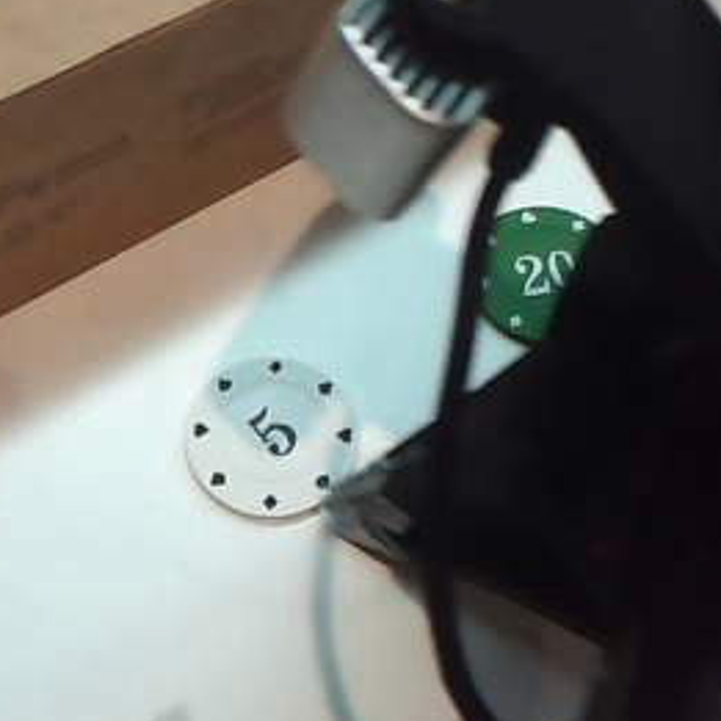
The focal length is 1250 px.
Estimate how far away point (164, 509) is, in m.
0.269
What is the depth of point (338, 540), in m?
0.267
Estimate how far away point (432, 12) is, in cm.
15.8
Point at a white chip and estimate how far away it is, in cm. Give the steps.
Location: (272, 426)
Edges: (186, 437), (354, 437)
Size in the image = 354 − 186 = 168 px
Actual size ≈ 3.7 cm
Depth = focal length × actual size / size in the image = 1250 × 3.7 / 168 = 27.5 cm
